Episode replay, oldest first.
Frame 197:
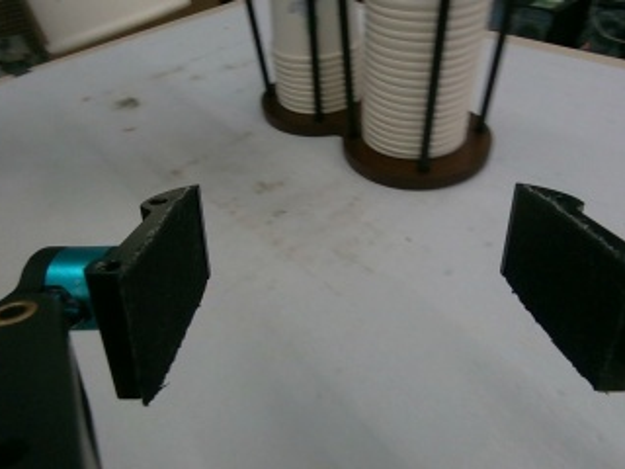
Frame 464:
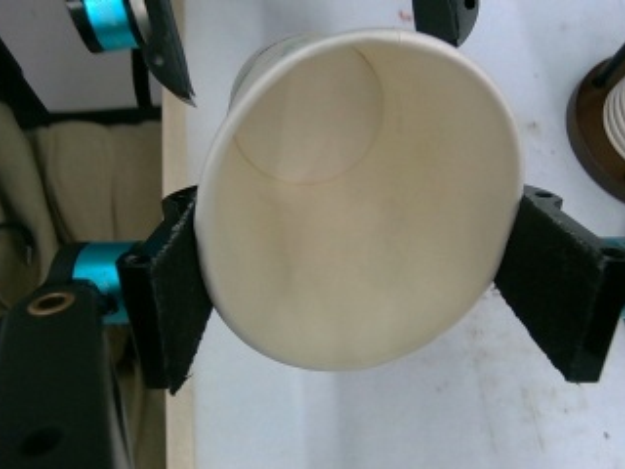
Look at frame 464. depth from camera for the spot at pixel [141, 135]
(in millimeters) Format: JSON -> {"estimate_mm": 368}
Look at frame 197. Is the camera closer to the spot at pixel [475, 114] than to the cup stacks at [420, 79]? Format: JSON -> {"estimate": false}
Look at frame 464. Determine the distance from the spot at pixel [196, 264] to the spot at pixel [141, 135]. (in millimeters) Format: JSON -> {"estimate_mm": 322}
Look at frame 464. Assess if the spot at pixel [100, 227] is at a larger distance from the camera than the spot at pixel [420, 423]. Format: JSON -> {"estimate": true}
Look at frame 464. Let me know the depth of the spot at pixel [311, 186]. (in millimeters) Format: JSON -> {"estimate_mm": 132}
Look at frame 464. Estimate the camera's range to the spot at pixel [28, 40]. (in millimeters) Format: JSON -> {"estimate_mm": 1031}
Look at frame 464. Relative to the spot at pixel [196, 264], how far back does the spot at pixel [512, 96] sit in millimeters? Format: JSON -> {"estimate_mm": 178}
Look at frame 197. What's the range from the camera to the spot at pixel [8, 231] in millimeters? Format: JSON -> {"estimate_mm": 284}
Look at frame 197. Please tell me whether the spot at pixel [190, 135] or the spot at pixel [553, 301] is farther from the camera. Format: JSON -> {"estimate": "spot at pixel [190, 135]"}
